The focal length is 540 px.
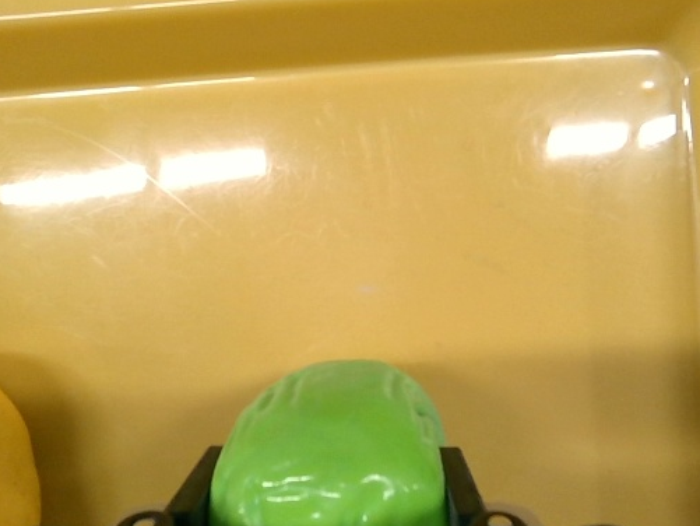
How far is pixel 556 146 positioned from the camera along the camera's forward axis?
0.19 meters

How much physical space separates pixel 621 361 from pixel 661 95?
0.09 metres

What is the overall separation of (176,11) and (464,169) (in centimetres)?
10.7

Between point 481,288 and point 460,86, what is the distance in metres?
0.07

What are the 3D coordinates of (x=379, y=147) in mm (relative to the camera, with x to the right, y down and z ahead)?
(10, -40, 192)

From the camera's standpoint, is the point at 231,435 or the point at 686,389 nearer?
the point at 231,435

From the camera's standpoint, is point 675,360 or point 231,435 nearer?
point 231,435

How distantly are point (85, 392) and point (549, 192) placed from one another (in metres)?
0.18

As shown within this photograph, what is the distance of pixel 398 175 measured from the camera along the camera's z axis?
192mm

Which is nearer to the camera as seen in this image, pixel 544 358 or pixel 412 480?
pixel 412 480

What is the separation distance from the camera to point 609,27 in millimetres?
184

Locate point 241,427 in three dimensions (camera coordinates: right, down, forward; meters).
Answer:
(-0.026, 0.040, 0.129)

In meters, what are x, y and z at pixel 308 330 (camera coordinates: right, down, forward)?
(-0.015, 0.024, 0.192)

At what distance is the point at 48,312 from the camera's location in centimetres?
19.4

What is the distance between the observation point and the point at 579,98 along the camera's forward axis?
19.0cm

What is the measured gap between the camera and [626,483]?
0.614 ft

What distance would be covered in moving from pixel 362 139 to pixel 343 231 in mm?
33

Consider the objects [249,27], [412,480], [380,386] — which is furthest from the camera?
[249,27]

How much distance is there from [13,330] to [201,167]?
0.297 feet

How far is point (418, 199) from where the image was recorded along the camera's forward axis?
0.19m

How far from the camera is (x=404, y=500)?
0.11 meters

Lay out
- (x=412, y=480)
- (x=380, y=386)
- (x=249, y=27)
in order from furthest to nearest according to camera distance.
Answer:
(x=249, y=27) → (x=380, y=386) → (x=412, y=480)

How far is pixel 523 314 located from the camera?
0.19m
